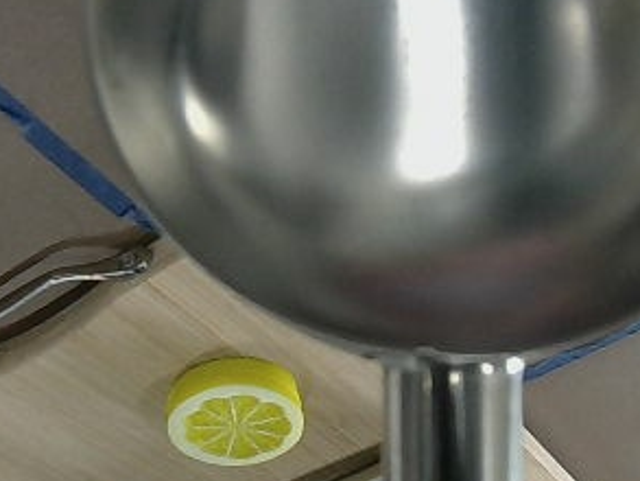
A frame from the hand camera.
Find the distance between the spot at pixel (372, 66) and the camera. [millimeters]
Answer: Maybe 101 millimetres.
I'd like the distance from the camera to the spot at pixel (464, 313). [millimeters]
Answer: Close to 106 millimetres.
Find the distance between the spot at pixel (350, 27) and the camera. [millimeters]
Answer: Looks like 101 millimetres.
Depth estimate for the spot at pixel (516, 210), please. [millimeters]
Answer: About 101 millimetres.
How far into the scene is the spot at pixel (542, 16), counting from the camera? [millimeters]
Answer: It's about 100 millimetres away.
